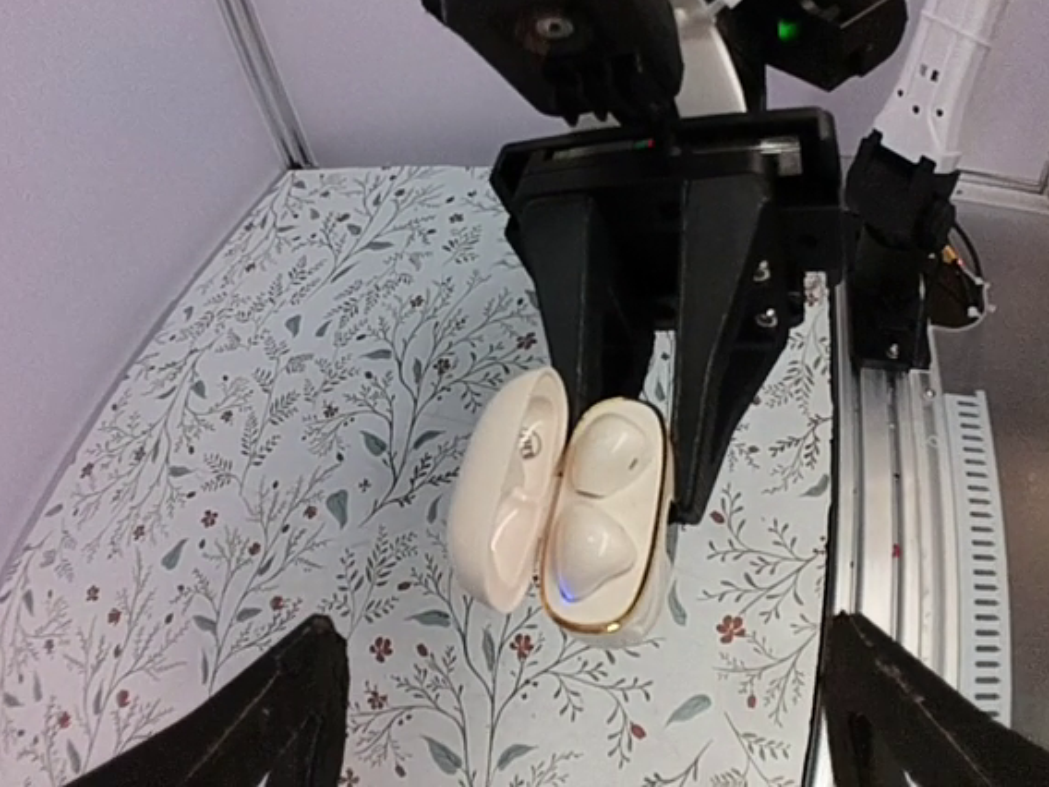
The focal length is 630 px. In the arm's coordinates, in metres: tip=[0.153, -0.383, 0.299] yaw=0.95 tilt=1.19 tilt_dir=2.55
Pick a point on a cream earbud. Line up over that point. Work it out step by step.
Cream earbud: at (595, 551)
Where the gripper would land: (628, 766)
Gap right in the picture ≈ 0.002 m
Gap up in the picture ≈ 0.020 m
Picture right, in the arm's axes = (cos(yaw), sin(yaw)) = (cos(0.95), sin(0.95)) = (0.582, 0.813)
Picture up, in the arm's axes = (-sin(yaw), cos(yaw)) = (-0.813, 0.582)
Move = gap right × picture right + gap up × picture up = 0.002 × (0.582, 0.813) + 0.020 × (-0.813, 0.582) = (-0.015, 0.013) m
New position = tip + move = (0.153, -0.383) + (-0.015, 0.013) = (0.138, -0.370) m
Distance to move = √((-0.015)² + 0.013²) = 0.01985 m
Lined up to begin with (within 0.02 m)? 0.01985 < 0.02, so yes
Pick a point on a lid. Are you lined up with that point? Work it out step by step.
Lid: at (505, 490)
Where the gripper would land: (628, 766)
Gap right in the picture ≈ -0.015 m
Gap up in the picture ≈ 0.031 m
Picture right, in the arm's axes = (cos(yaw), sin(yaw)) = (cos(0.95), sin(0.95)) = (0.582, 0.813)
Picture up, in the arm's axes = (-sin(yaw), cos(yaw)) = (-0.813, 0.582)
Move = gap right × picture right + gap up × picture up = -0.015 × (0.582, 0.813) + 0.031 × (-0.813, 0.582) = (-0.034, 0.006) m
New position = tip + move = (0.153, -0.383) + (-0.034, 0.006) = (0.119, -0.377) m
Distance to move = √((-0.034)² + 0.006²) = 0.035 m
Lined up (within 0.02 m)? 0.035 ≥ 0.02, so no
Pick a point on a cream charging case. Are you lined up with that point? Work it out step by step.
Cream charging case: at (582, 505)
Where the gripper would land: (628, 766)
Gap right in the picture ≈ -0.001 m
Gap up in the picture ≈ 0.031 m
Picture right, in the arm's axes = (cos(yaw), sin(yaw)) = (cos(0.95), sin(0.95)) = (0.582, 0.813)
Picture up, in the arm's axes = (-sin(yaw), cos(yaw)) = (-0.813, 0.582)
Move = gap right × picture right + gap up × picture up = -0.001 × (0.582, 0.813) + 0.031 × (-0.813, 0.582) = (-0.026, 0.017) m
New position = tip + move = (0.153, -0.383) + (-0.026, 0.017) = (0.127, -0.366) m
Distance to move = √((-0.026)² + 0.017²) = 0.031 m
Lined up (within 0.02 m)? 0.031 ≥ 0.02, so no
